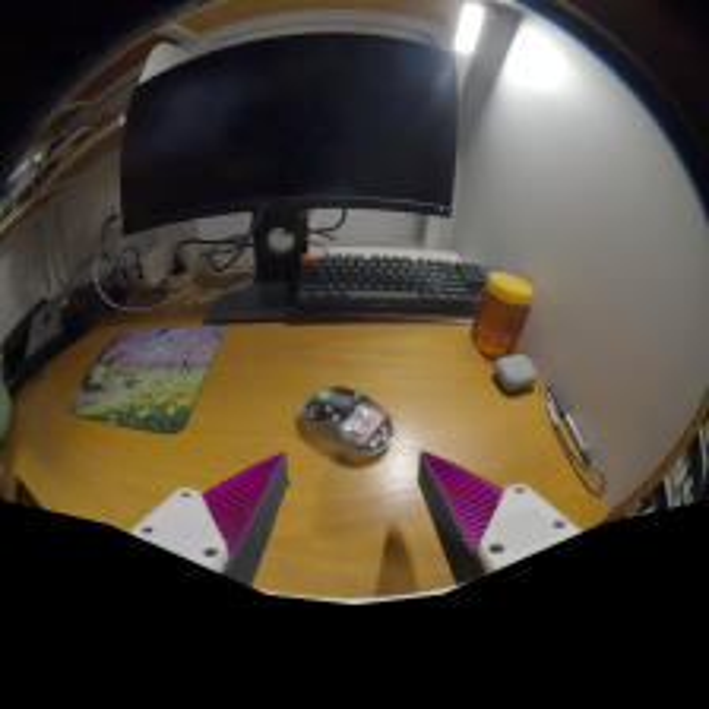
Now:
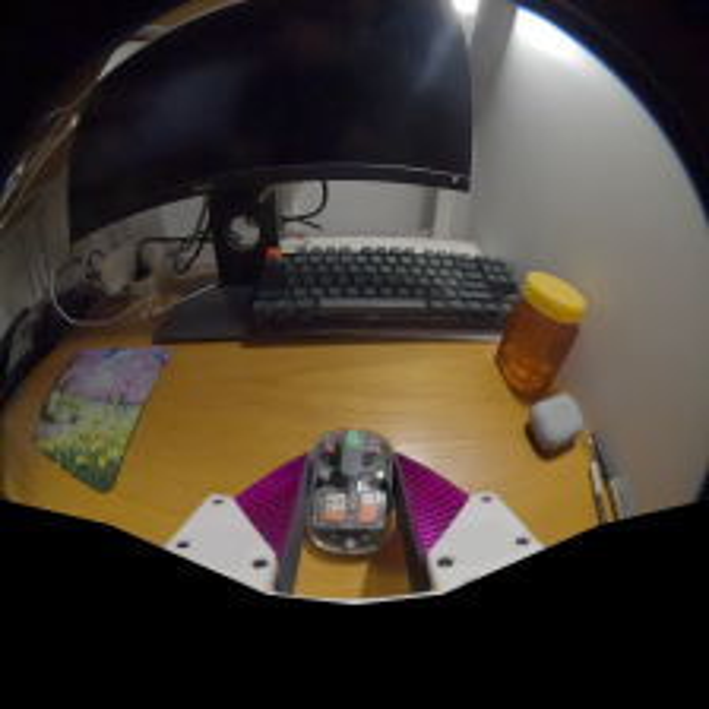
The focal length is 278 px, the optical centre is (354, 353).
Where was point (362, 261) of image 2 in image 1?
[373, 265]
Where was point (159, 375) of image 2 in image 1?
[219, 345]
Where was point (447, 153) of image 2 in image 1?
[436, 190]
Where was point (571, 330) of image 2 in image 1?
[523, 310]
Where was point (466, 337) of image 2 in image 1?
[449, 320]
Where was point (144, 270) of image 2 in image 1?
[181, 267]
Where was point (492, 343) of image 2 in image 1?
[467, 324]
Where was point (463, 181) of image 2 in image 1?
[447, 211]
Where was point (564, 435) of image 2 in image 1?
[522, 380]
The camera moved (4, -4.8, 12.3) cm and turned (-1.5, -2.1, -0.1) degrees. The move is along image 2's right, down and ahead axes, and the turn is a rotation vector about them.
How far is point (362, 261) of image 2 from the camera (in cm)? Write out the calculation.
Match in image 1: (373, 265)
Lens distortion: small
Without the rotation = (373, 265) rotated by (1.5, 2.1, 0.1) degrees = (384, 257)
Disparity in x = 384 - 362 = 22 px
Pixels from centre = 384 - 354 = 30 px
Depth = (focal length * move right - pixels from centre * move ahead) / disparity = (278 * 4 - 30 * 12.3) / 22 = (1112 - 369) / 22 = 743 / 22 = 33.8 cm
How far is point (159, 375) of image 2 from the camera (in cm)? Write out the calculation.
Match in image 1: (219, 345)
Lens distortion: too large to triangulate
Estimated depth ≈ 26.8 cm
